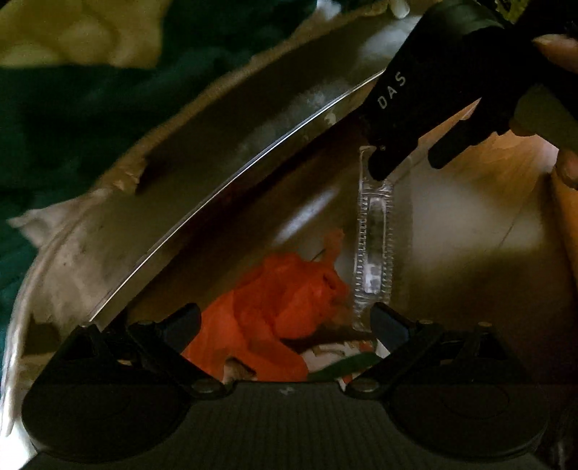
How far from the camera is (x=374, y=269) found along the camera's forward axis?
24.8 cm

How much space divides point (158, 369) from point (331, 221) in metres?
0.225

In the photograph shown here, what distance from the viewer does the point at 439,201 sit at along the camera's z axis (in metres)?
0.265

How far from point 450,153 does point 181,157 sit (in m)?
0.188

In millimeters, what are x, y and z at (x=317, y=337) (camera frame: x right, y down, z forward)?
(30, 92, 243)

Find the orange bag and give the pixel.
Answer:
[282, 296]

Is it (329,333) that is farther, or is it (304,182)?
(304,182)

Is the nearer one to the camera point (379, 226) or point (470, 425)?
point (470, 425)

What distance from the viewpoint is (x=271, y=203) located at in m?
0.278

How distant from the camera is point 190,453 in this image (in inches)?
1.45

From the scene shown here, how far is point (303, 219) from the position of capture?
0.272 metres

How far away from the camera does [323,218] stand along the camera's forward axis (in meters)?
0.270

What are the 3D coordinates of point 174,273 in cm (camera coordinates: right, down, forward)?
(-11.9, 3.6, 27.4)

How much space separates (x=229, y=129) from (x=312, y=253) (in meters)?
0.141

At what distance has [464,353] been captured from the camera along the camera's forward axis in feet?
0.219

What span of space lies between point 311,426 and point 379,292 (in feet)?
0.695

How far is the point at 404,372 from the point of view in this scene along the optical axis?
0.204ft

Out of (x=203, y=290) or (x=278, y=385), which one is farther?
(x=203, y=290)
